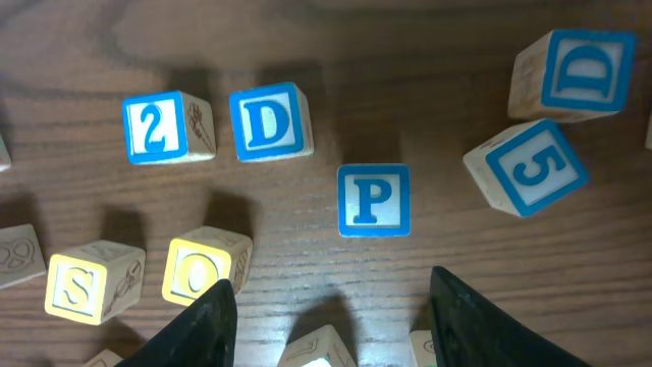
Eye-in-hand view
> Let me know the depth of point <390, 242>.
Approx. 16.8 centimetres.
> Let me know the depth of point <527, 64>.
Approx. 14.4 centimetres.
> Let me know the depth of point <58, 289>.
Approx. 15.7 centimetres.
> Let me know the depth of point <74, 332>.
Approx. 19.2 centimetres.
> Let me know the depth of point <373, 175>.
Approx. 13.7 centimetres.
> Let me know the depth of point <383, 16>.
Approx. 16.4 centimetres.
